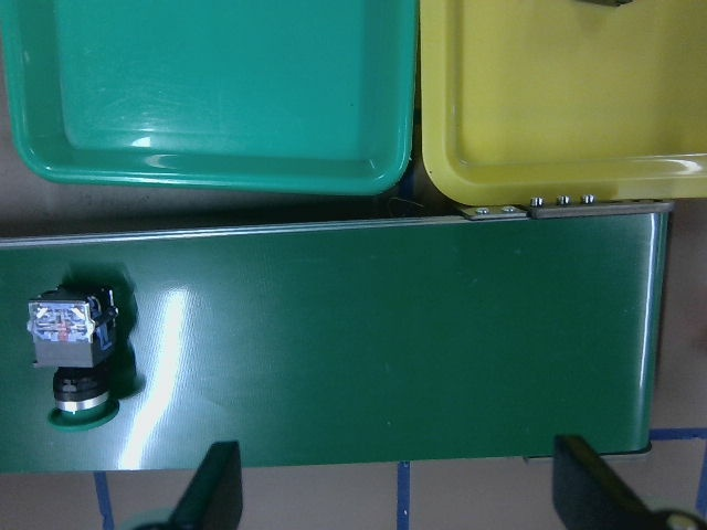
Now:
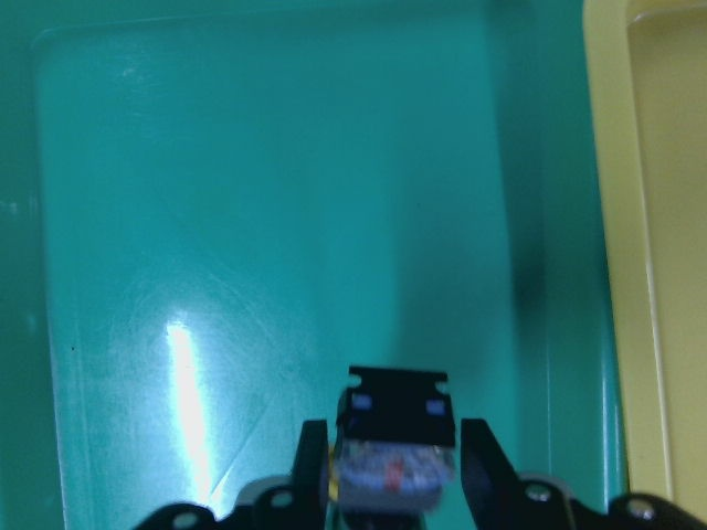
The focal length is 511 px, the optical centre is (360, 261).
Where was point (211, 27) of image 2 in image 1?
out of view
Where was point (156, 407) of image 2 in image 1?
out of view
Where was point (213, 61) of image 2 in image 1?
out of view
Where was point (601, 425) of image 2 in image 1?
out of view
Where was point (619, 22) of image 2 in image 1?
out of view
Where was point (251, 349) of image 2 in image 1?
out of view
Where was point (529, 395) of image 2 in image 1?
out of view
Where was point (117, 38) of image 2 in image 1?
out of view
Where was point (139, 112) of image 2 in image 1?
out of view
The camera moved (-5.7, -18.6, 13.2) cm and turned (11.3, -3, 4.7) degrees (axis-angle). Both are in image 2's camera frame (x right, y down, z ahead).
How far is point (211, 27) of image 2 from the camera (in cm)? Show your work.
Match in image 1: out of view, so can't triangulate
Depth by eye ≈ 21.2 cm
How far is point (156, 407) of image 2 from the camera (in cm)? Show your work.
Match in image 1: out of view, so can't triangulate
Depth by eye ≈ 22.0 cm
